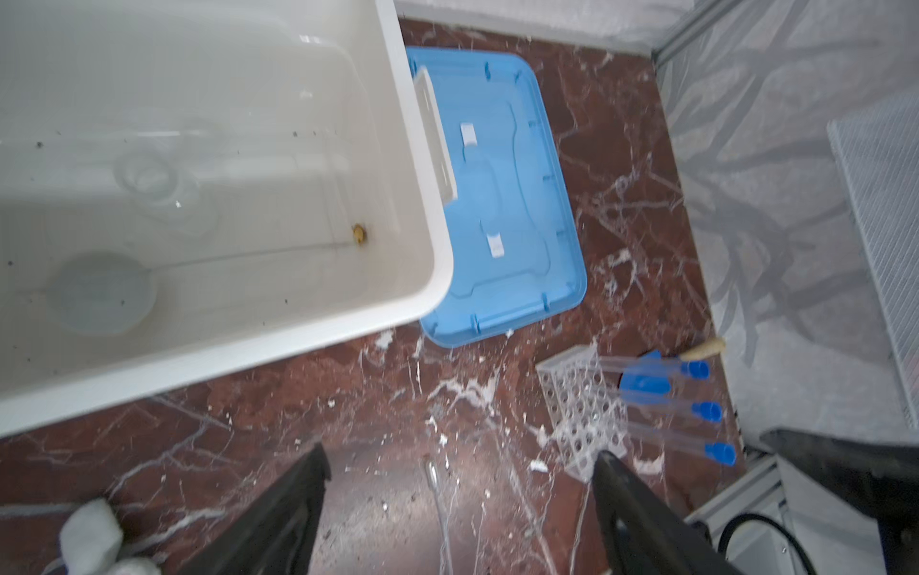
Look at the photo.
> For someone facing the lens head-on, which arm, left or right, would have to reach across their body to touch the small white round dish located at <102, 293>?
left
> To centre the small white round dish located at <102, 293> in the frame, would a left or right pan of the camera help?
left
